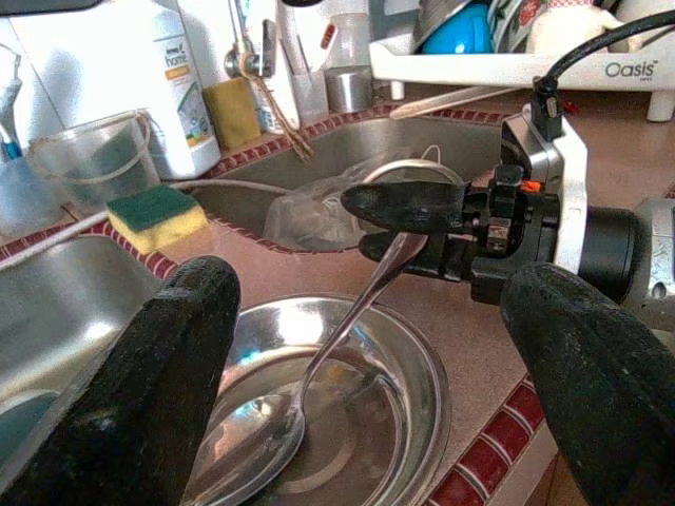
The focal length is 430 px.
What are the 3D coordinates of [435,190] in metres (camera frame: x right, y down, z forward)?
(0.048, -0.029, 0.215)

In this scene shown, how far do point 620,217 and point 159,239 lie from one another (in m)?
0.352

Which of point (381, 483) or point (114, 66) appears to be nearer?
point (381, 483)

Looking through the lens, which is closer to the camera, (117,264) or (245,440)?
(245,440)

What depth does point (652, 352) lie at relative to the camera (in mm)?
65

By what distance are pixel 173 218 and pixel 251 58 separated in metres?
0.316

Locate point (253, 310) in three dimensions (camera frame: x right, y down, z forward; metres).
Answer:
(-0.050, 0.036, 0.247)

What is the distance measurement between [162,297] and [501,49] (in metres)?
0.707

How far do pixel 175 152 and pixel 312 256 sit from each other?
28.4 centimetres

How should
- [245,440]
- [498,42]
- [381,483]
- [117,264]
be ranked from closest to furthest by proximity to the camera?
[381,483], [245,440], [117,264], [498,42]

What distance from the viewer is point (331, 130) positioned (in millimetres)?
684

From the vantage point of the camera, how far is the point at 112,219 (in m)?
0.429

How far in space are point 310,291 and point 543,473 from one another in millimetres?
170

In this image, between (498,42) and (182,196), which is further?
(498,42)

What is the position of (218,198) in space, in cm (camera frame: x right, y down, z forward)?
(-15.7, -6.5, 55.3)

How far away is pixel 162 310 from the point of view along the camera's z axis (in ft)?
0.245

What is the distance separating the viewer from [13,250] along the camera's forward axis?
448 mm

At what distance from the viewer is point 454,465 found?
17.7 cm

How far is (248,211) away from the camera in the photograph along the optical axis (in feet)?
1.935

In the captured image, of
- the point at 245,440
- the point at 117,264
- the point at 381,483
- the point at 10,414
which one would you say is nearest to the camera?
the point at 381,483

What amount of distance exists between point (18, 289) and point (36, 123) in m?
0.192

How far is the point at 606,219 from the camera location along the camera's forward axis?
19.5 centimetres

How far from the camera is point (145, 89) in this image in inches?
19.11
